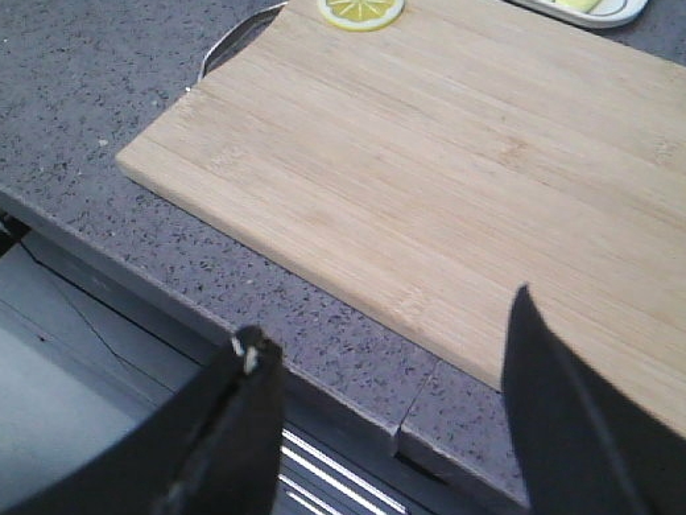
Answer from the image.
Advance the TCP 620 millimetres along its approach direction: would it remain short of the lemon slice? (yes/no) no
Tell me how to nudge the arm so it's aiming right at the lemon slice. left 18 millimetres, then up 36 millimetres
